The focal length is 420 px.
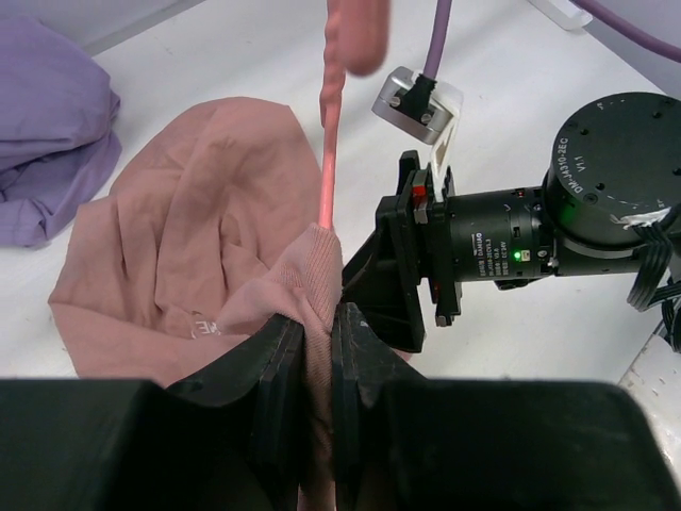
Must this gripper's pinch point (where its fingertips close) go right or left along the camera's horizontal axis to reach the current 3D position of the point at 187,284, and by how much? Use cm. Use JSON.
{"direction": "left", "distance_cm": 13.8}

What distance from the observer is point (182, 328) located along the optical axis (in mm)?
375

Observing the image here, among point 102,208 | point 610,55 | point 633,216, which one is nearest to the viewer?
point 633,216

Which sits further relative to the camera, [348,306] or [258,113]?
[258,113]

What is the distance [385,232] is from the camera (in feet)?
0.737

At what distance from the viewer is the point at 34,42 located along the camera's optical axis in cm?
39.3

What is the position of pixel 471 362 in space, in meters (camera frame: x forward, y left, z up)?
(0.436, -0.143, -0.105)

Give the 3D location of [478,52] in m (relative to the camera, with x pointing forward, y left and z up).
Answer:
(0.590, -0.203, 0.299)

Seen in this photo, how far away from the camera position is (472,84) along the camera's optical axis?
567 millimetres

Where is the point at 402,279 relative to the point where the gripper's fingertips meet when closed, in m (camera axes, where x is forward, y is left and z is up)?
(0.087, -0.043, 0.007)

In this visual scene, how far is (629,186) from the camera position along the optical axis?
157mm

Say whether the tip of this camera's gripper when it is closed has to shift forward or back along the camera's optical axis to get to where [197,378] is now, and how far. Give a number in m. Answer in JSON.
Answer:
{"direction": "back", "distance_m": 0.072}

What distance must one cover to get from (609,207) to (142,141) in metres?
0.464

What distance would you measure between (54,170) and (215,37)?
0.260 metres

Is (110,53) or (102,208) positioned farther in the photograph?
(110,53)

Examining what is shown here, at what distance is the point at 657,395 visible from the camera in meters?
0.449

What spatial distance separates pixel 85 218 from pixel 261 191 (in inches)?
6.78

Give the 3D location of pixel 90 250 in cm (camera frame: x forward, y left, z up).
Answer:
(38.4, 22.8, 1.1)

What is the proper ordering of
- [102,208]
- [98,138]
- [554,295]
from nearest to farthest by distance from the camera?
[102,208] → [98,138] → [554,295]

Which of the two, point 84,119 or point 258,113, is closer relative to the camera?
point 84,119

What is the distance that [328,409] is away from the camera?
10.2 cm

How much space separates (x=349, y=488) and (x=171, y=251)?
0.380m

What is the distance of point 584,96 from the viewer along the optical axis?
58.9cm

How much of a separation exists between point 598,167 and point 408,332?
0.140 m

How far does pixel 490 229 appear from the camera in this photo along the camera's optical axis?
23.5cm

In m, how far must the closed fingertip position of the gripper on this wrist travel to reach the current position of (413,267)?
0.097

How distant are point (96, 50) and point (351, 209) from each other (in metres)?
0.374
